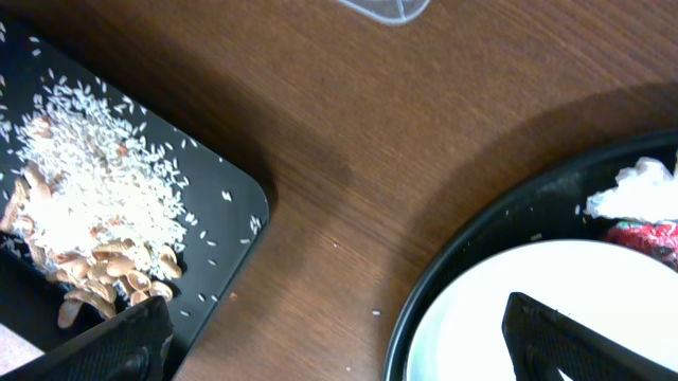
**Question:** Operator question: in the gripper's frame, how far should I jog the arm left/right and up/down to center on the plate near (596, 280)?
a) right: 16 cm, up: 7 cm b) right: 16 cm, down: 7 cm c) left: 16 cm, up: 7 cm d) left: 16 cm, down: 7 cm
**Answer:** b)

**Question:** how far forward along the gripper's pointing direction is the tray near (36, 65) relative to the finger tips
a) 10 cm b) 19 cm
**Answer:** b)

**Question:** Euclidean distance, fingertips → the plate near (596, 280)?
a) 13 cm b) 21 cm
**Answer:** b)

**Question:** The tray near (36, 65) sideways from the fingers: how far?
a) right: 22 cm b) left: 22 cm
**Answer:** b)

